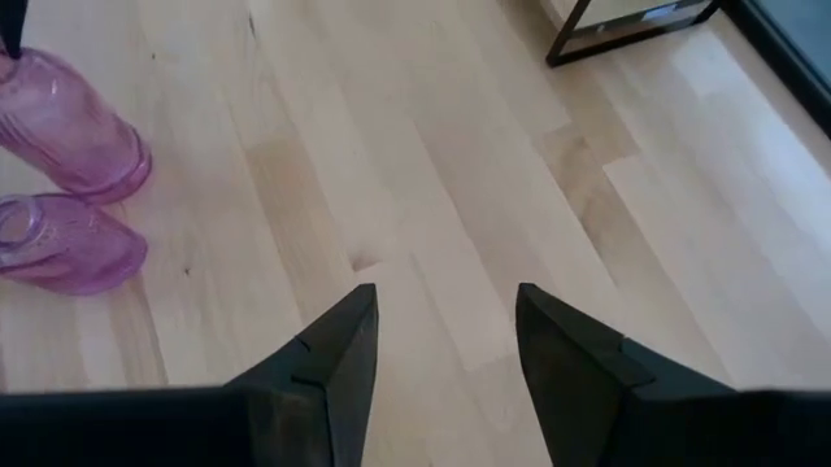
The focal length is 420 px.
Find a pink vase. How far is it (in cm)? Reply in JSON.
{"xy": [65, 131], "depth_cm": 24.0}
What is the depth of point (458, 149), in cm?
36.4
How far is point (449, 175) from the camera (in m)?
0.354
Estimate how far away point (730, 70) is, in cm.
42.6
